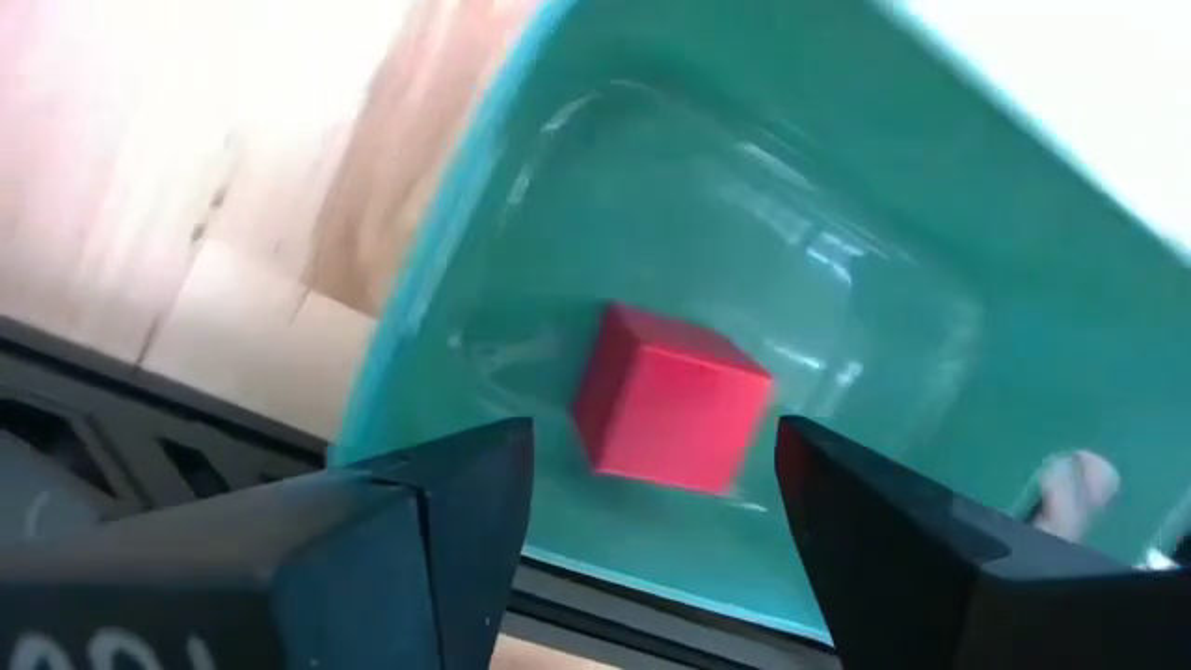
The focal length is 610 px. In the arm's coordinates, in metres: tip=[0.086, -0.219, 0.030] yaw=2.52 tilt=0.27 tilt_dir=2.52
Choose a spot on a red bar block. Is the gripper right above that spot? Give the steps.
Red bar block: at (667, 410)
Spot straight below the gripper: (636, 417)
Error right in the image ≈ 0.007 m
Error up in the image ≈ 0.001 m
Image right, in the arm's axes = (cos(yaw), sin(yaw)) = (cos(2.52), sin(2.52)) = (-0.813, 0.582)
Image up, in the arm's axes = (-sin(yaw), cos(yaw)) = (-0.582, -0.813)
Move = error right × image right + error up × image up = 0.007 × (-0.813, 0.582) + 0.001 × (-0.582, -0.813) = (-0.006, 0.003) m
Target = tip + move = (0.086, -0.219) + (-0.006, 0.003) = (0.080, -0.216) m
Distance to move = √((-0.006)² + 0.003²) = 0.007 m
Lined up (within 0.02 m)? 0.007 < 0.02, so yes
